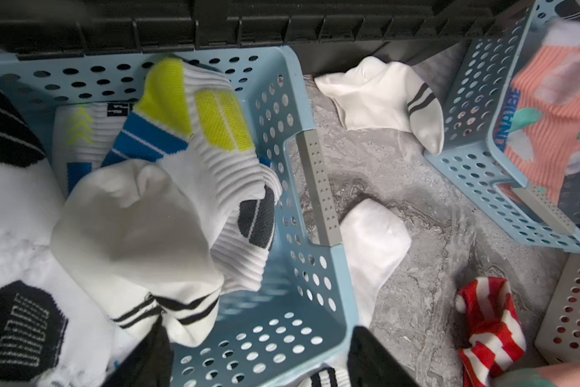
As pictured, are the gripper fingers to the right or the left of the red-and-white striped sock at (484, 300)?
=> left
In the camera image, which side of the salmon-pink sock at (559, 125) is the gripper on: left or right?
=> left
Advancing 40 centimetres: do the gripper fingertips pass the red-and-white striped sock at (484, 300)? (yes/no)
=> yes
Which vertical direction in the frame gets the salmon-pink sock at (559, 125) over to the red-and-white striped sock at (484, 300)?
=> down
